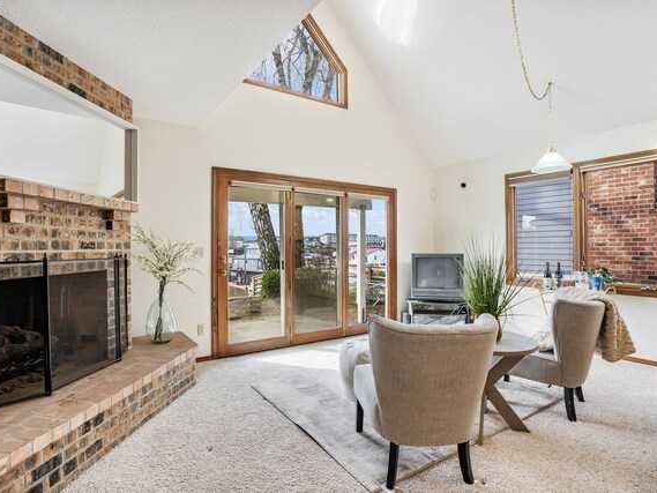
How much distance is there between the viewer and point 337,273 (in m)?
4.90

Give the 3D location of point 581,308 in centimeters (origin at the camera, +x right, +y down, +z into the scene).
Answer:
(163, 40, 250)

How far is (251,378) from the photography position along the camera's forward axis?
3.36 metres

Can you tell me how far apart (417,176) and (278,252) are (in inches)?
102

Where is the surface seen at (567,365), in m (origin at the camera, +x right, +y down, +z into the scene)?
(1.58, 0.79, 2.56)

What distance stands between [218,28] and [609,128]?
407cm

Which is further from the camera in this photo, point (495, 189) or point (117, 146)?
point (495, 189)

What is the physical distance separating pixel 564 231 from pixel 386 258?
2160 mm

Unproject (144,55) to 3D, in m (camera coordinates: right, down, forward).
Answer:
(-1.21, -1.25, 2.46)

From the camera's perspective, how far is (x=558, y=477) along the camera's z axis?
1.94 metres

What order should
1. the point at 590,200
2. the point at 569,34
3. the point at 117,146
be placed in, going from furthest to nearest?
1. the point at 590,200
2. the point at 569,34
3. the point at 117,146

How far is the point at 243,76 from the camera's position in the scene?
2.86 metres

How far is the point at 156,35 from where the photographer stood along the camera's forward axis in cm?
224

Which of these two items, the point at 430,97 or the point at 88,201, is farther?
the point at 430,97

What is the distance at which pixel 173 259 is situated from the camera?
3277 mm

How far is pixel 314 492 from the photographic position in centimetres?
179

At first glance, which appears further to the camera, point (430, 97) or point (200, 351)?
point (430, 97)

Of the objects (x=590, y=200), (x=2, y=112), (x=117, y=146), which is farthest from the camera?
(x=590, y=200)

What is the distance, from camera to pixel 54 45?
227 centimetres

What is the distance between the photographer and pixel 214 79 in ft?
9.41

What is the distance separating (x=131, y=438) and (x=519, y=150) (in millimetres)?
5097

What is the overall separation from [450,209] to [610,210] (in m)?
1.98

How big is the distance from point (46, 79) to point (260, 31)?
1.31m
